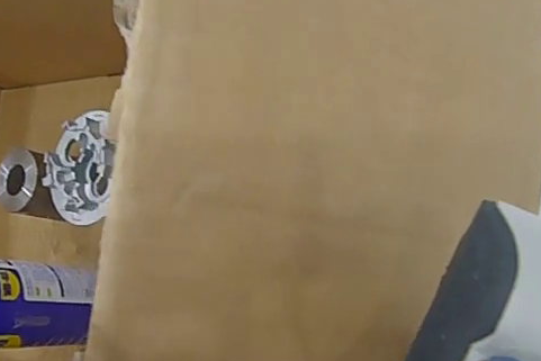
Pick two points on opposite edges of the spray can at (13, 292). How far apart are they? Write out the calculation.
Actual size ≈ 4.1 cm
Opposite edges: (13, 261), (13, 349)
Size in pixels = 349 - 261 = 88 px
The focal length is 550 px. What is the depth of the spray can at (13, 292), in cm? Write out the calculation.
Distance from the camera = focal length * actual size / size in pixels = 550 * 4.1 / 88 = 25.6 cm
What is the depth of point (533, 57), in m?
0.144
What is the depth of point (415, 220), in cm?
13.3
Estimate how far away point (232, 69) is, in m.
0.125
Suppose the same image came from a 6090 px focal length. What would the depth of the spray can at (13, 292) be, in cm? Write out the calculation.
Distance from the camera = focal length * actual size / size in pixels = 6090 * 4.1 / 88 = 283.7 cm
